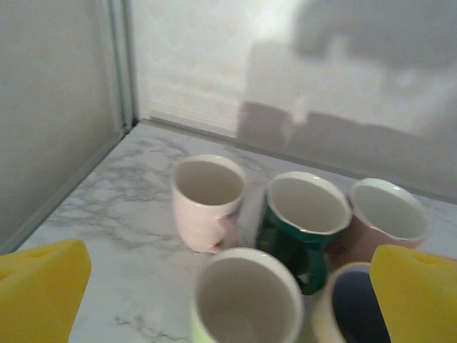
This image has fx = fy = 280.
Operator: In the direction the gripper is pointing, how far off is the pink mug at 388,214, in cm?
Robot: 17.5 centimeters.
Operator: Does the pink mug at 388,214 sit on the left-hand side of the gripper in this picture? Answer yes or no.
Robot: No.
